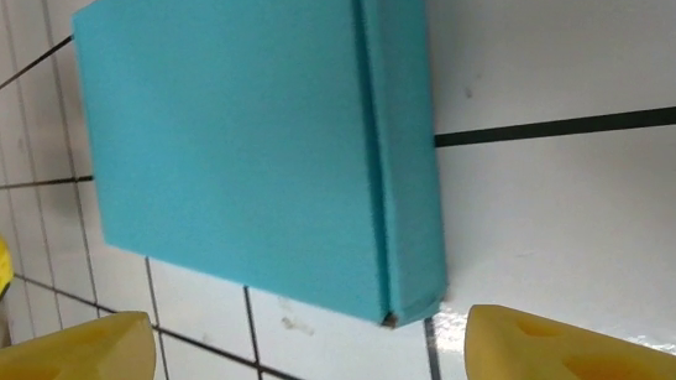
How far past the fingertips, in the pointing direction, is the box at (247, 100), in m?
Around 0.091m to go.
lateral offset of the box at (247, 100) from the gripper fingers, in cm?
1.9cm left or so.
